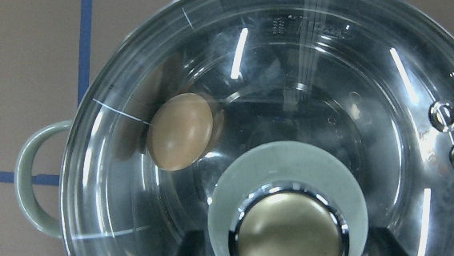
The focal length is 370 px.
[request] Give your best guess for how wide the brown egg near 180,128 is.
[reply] 2.1 inches.
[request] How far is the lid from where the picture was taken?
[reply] 10.5 inches.
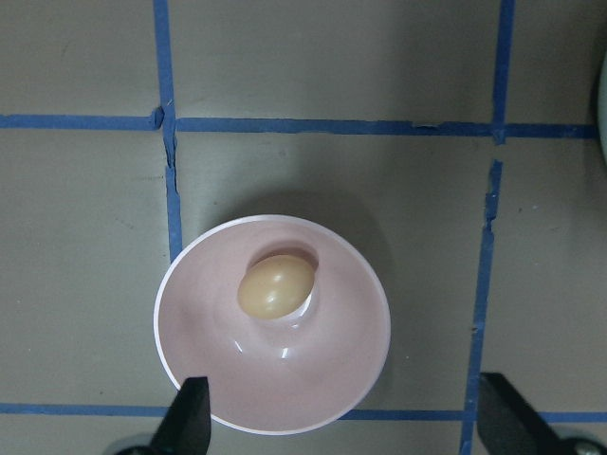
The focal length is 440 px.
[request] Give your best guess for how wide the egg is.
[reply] 2.0 inches.
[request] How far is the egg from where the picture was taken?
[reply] 11.9 inches.
